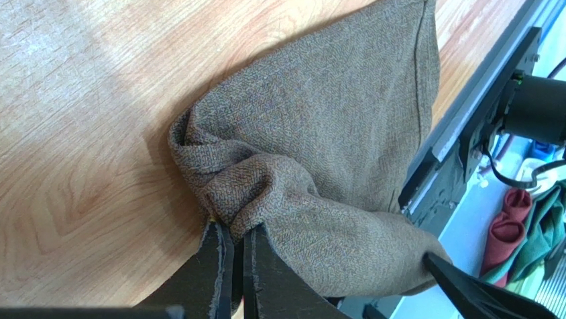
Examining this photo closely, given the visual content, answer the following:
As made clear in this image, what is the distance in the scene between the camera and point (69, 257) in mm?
122

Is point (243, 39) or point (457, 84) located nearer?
point (243, 39)

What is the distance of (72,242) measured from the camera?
4.79 inches

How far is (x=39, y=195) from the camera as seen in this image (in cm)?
10.9

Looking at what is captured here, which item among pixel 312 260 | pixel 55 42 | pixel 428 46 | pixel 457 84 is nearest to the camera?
pixel 55 42

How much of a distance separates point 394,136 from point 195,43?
0.171 meters

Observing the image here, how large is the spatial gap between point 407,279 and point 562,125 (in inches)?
10.63

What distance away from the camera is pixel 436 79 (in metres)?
0.296

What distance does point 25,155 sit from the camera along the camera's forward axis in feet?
0.338

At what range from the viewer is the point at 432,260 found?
285 millimetres

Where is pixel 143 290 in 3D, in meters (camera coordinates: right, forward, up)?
(-0.050, 0.151, -0.047)

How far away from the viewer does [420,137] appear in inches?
11.87

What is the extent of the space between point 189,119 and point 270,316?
87mm

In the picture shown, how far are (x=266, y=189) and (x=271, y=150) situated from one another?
0.122 feet

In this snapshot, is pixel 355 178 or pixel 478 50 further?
pixel 478 50

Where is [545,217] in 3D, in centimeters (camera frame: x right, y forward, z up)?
(45.8, 80.2, -10.3)

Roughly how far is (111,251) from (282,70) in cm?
9.2

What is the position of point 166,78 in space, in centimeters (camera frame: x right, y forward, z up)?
(-3.6, 13.2, 2.5)

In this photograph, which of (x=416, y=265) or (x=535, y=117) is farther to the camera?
(x=535, y=117)

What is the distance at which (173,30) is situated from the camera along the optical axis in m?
0.128

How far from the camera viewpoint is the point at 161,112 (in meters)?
0.134

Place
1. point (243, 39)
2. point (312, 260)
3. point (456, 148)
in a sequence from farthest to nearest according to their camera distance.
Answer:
point (456, 148) > point (312, 260) > point (243, 39)
